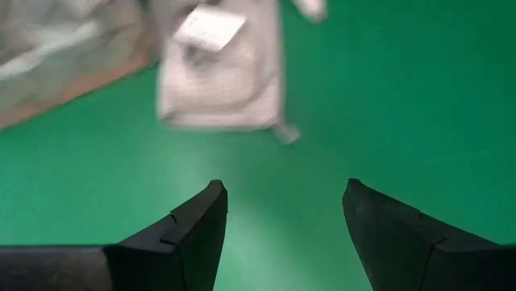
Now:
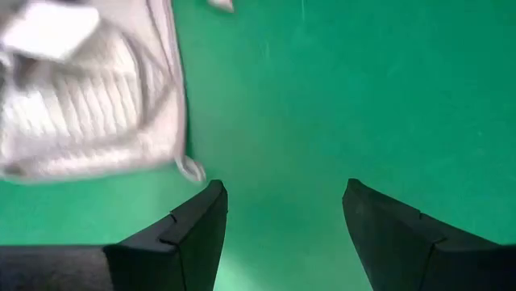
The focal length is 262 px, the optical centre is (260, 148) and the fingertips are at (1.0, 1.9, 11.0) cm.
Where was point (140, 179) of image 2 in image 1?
[248, 135]
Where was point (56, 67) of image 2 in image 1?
[210, 54]
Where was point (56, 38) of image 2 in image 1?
[212, 33]
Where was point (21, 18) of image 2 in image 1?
[195, 21]
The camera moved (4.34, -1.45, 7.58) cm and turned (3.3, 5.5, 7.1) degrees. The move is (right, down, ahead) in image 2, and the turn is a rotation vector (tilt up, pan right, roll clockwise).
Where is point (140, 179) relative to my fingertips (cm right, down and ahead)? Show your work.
Same point in image 1: (248, 135)
Lens distortion: small
Corrected for the turn = (248, 135) rotated by (-3.3, -5.5, -7.1) degrees = (222, 153)
Shift in x = 222 - 140 = 82 px
Pixels from centre = 222 - 260 = -38 px
Depth = (focal length × move right - pixels from centre × move ahead) / shift = (262 × 4.34 - (-38) × 7.58) / 82 = (1137.08 - (-288.04)) / 82 = 1425.12 / 82 = 17.4 cm
Right of the camera = (x - centre x) × depth / focal length = (140 - 260) × 17.4 / 262 = -8.0 cm
Down from the camera = (y - centre y) × depth / focal length = (179 - 148) × 17.4 / 262 = 2.1 cm
Offset = (right, down, depth) - fingertips = (-8.0, 2.1, 17.4) - (1.0, 1.9, 11.0) = (-9.0, 0.2, 6.4) cm
Between the fingers? no
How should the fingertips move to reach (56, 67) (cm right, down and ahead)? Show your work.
Same point in image 1: (210, 54)
Lens distortion: small
Corrected for the turn = (210, 54) rotated by (-3.3, -5.5, -7.1) degrees = (174, 77)
Shift in x = 174 - 56 = 118 px
Pixels from centre = 174 - 260 = -86 px
Depth = (focal length × move right - pixels from centre × move ahead) / shift = (262 × 4.34 - (-86) × 7.58) / 118 = (1137.08 - (-651.88)) / 118 = 1788.96 / 118 = 15.2 cm
Right of the camera ≈ -12.0 cm
Down from the camera ≈ -4.8 cm
Offset = (right, down, depth) - fingertips = (-12.0, -4.8, 15.2) - (1.0, 1.9, 11.0) = (-13.0, -6.7, 4.2) cm
Between the fingers? no
